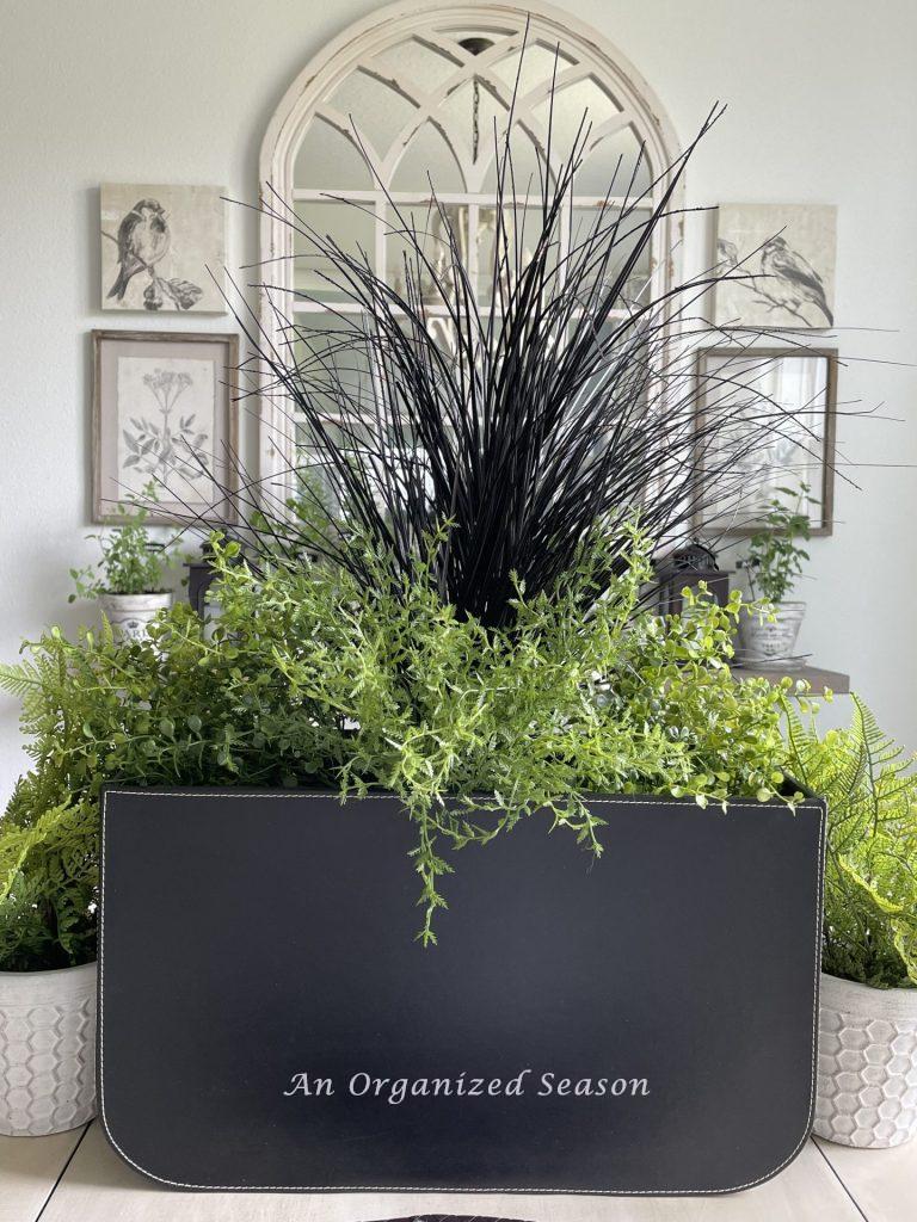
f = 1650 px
Is the wooden picture frame located at (165, 423)'s width under 0.2 m?
(A) No (B) Yes
(A) No

How much distance separates the camera from the potted herb plant located at (775, 579)?
(A) 1.3 m (B) 3.0 m (C) 2.0 m
(B) 3.0 m

How far is the small white pot located at (133, 612) from where the picture was taken?
(A) 2.8 m (B) 5.3 m (C) 1.5 m (D) 9.8 m
(A) 2.8 m

Quick question, how long is the potted herb plant located at (775, 579)?
0.3 m.

Please estimate how far the small white pot located at (133, 612) lies from the potted herb plant located at (775, 579).
(A) 2.4 m (B) 5.1 m (C) 1.1 m (D) 0.5 m
(C) 1.1 m

